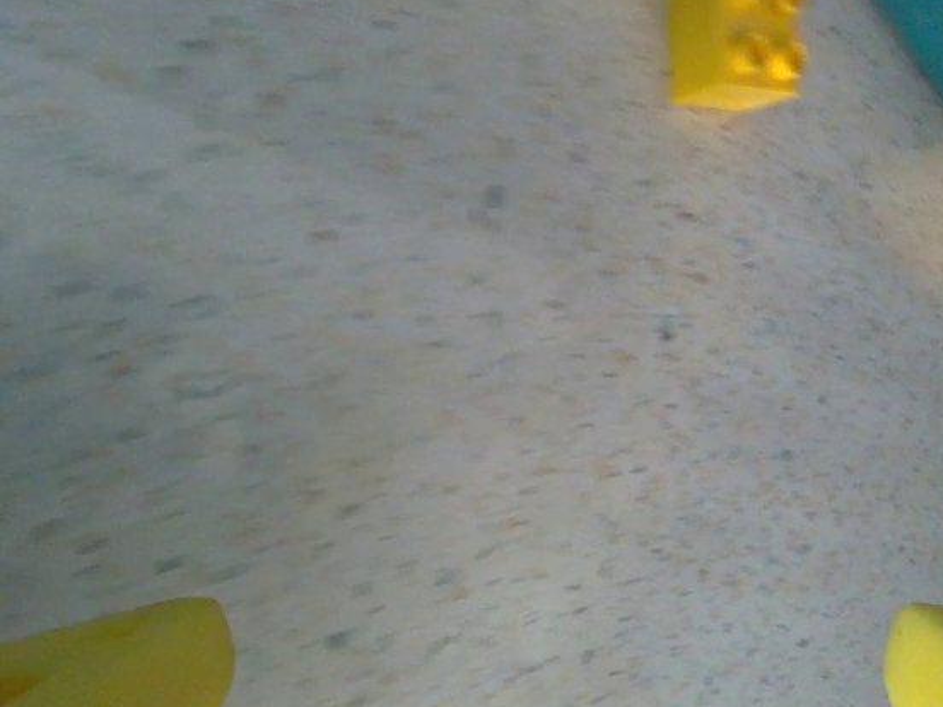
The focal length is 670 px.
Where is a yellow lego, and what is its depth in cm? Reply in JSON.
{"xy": [733, 43], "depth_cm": 16.5}
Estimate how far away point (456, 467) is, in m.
0.155
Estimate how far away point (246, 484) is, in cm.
12.9
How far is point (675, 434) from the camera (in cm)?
19.6
